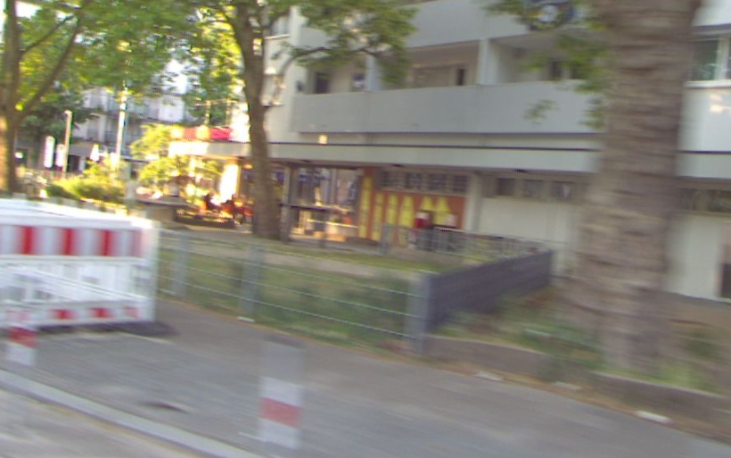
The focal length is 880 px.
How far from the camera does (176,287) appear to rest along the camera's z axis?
37.6ft

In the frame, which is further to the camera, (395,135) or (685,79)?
(395,135)

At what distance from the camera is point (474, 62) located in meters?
29.1

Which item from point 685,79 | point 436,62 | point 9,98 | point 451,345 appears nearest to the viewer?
point 685,79

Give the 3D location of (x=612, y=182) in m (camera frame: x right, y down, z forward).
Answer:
(2.20, -0.40, 7.82)

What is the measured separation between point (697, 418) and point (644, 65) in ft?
9.33

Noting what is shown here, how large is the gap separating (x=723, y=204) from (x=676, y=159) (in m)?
14.8

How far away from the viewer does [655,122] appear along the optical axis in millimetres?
7496

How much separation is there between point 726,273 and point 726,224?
106cm

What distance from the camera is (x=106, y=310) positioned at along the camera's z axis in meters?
8.48

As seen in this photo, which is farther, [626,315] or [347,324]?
[347,324]

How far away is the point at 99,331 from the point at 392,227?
55.1ft

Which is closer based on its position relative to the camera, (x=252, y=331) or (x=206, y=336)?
(x=206, y=336)

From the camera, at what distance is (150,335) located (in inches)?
339

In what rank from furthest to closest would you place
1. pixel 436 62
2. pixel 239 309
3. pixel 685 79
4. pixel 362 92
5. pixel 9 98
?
pixel 362 92
pixel 436 62
pixel 9 98
pixel 239 309
pixel 685 79

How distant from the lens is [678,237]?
8042mm

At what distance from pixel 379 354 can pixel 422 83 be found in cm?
2357

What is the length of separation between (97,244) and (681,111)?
5.43 meters

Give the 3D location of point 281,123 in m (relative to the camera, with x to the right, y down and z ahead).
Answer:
(-3.45, -4.16, 36.16)

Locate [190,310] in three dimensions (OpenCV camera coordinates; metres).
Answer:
(-2.12, 0.94, 10.62)

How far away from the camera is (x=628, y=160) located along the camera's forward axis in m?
7.68

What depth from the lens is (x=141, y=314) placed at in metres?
8.83

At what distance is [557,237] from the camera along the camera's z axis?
80.3ft
